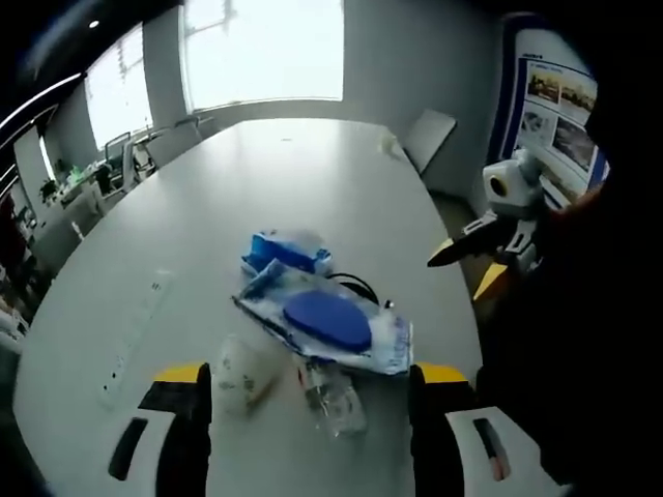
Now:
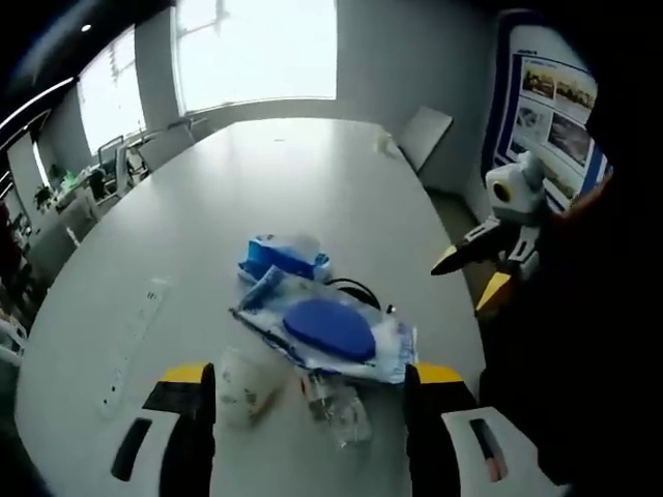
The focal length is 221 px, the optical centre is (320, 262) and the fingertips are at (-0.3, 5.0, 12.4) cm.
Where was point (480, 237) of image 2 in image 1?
[477, 231]
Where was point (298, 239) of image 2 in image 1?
[300, 234]
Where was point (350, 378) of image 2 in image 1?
[346, 367]
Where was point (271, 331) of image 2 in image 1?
[270, 319]
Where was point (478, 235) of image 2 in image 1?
[475, 229]
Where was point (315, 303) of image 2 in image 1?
[315, 295]
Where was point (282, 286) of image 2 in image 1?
[283, 278]
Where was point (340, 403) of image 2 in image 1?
[335, 391]
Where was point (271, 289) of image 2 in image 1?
[273, 280]
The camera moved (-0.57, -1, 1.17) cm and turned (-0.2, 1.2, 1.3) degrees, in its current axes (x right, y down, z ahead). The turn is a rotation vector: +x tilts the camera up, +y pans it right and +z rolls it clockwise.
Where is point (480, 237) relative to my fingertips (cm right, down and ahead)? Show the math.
Match in image 1: (477, 231)
Lens distortion: too large to triangulate
Estimated depth ≈ 23.0 cm
Right of the camera ≈ 20.7 cm
Down from the camera ≈ -3.3 cm
Offset = (right, down, depth) − fingertips = (20.7, -3.3, 23.0) − (-0.3, 5.0, 12.4) = (21.0, -8.3, 10.6) cm
Would closing now pinch that exact spot? no
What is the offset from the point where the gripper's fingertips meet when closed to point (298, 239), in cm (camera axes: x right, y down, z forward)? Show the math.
Match in image 1: (300, 234)
Lens distortion: small
Without the rotation = (300, 234) rotated by (0.2, -1.2, -1.3) degrees = (295, 234)
Parallax in y = 234 − 239 = -5 px, too small to triangulate
Estimated depth ≈ 36.2 cm
Right of the camera = (x − centre x) × depth / focal length = (298 − 320) × 36.2 / 221 = -3.6 cm
Down from the camera = (y − centre y) × depth / focal length = (239 − 262) × 36.2 / 221 = -3.8 cm
Offset = (right, down, depth) − fingertips = (-3.6, -3.8, 36.2) − (-0.3, 5.0, 12.4) = (-3.3, -8.8, 23.8) cm
Would closing now pinch that exact spot? no
